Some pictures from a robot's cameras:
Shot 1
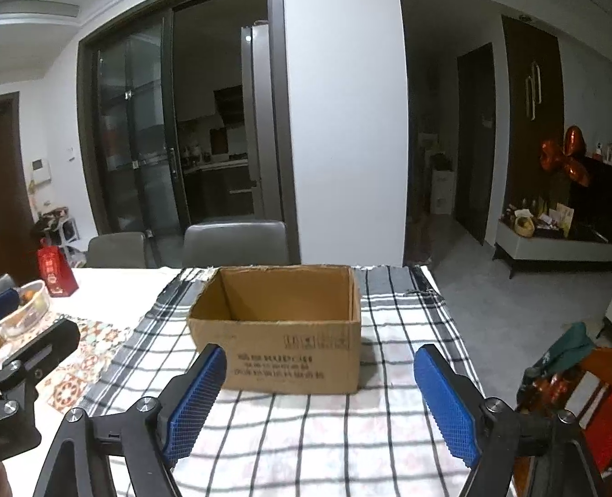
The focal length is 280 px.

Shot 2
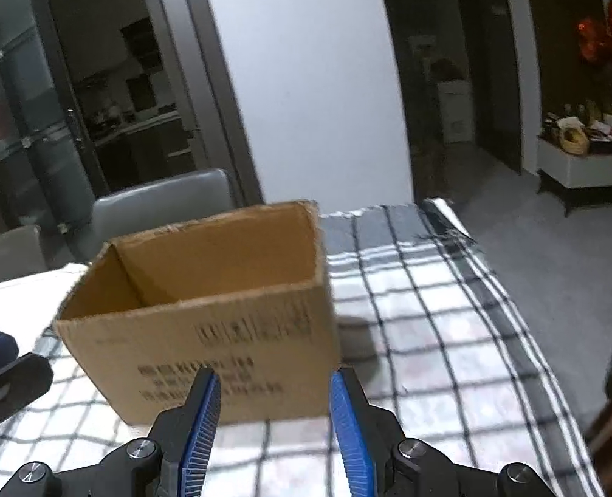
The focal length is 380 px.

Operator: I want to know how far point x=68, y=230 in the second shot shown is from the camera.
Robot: The camera is 171.9 cm from point x=68, y=230 in the second shot shown.
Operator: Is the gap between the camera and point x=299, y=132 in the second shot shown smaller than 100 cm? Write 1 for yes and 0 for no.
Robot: 0
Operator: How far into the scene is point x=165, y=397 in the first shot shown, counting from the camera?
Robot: 7.8 cm.
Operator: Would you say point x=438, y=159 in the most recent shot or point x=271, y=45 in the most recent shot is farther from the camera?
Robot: Point x=438, y=159 in the most recent shot.
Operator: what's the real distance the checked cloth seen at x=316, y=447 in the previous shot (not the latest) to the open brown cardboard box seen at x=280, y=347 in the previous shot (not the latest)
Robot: Estimated: 15.2 cm.
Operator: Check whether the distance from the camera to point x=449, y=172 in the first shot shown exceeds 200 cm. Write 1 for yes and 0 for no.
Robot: 1
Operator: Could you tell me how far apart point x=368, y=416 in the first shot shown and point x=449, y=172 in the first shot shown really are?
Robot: 347.8 cm
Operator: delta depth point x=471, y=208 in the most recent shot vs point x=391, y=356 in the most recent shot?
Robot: Something like 176.9 cm.
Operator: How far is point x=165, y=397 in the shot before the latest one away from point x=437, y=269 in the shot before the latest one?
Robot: It's about 236.3 cm.
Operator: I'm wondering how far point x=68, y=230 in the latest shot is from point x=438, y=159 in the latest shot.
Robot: Best guess: 264.0 cm.
